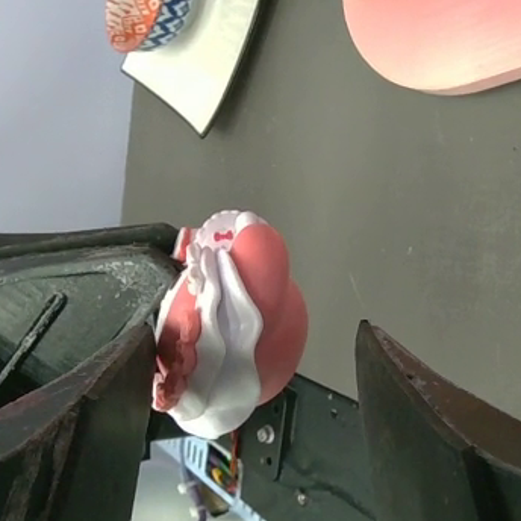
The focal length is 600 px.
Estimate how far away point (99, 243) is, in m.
0.179
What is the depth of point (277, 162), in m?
0.459
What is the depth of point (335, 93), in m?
0.410
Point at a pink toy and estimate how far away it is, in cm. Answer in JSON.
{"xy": [232, 326], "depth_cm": 13.3}
